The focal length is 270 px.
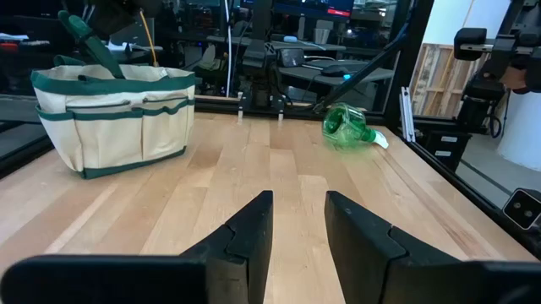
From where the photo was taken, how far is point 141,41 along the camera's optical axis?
228.2cm

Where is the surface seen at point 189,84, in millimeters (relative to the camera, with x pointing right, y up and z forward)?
(-141, 120, 464)

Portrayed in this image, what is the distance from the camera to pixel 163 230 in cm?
32.4

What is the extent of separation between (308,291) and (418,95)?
12.381 ft

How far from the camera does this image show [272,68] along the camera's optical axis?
69.1 centimetres

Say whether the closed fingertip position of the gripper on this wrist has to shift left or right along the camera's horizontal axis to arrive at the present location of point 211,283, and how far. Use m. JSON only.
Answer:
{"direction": "left", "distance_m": 0.018}

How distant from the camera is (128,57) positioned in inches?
77.88

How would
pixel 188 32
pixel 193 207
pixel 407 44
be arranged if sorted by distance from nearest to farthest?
pixel 193 207 < pixel 407 44 < pixel 188 32

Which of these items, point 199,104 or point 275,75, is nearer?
point 275,75

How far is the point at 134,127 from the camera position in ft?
1.351

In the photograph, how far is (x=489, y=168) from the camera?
266.9 centimetres

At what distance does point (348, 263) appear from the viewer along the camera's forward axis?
0.264ft

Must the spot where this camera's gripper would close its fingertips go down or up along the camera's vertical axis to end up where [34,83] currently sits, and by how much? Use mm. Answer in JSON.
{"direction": "up", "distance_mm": 106}

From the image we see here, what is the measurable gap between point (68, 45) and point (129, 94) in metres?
2.108

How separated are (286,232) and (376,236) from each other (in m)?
0.284

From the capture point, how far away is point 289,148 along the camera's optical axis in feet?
1.896

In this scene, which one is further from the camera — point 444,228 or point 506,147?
point 506,147

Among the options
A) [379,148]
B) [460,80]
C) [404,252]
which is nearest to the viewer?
[404,252]

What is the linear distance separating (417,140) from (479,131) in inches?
7.49

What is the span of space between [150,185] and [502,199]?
577mm

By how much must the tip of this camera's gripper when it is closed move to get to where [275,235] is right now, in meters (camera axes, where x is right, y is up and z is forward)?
(-0.007, -0.080, 0.227)

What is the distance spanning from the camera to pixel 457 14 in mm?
2953

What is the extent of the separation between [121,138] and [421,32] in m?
0.704

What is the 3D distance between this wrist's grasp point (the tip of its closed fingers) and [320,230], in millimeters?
260

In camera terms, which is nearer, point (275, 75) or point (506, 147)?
point (275, 75)

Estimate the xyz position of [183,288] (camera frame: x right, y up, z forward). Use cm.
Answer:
(-1.2, -1.8, 3.6)

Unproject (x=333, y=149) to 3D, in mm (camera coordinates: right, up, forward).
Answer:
(132, 12, 596)
